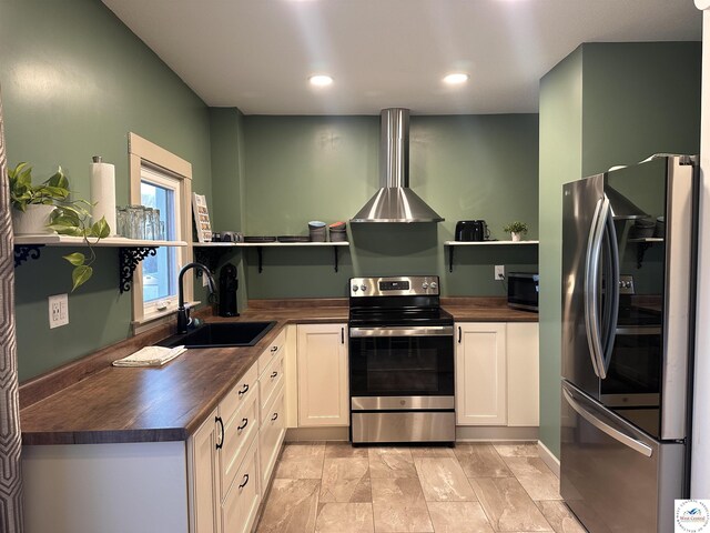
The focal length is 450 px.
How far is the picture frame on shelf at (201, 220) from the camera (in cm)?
308.4
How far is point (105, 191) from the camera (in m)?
1.591
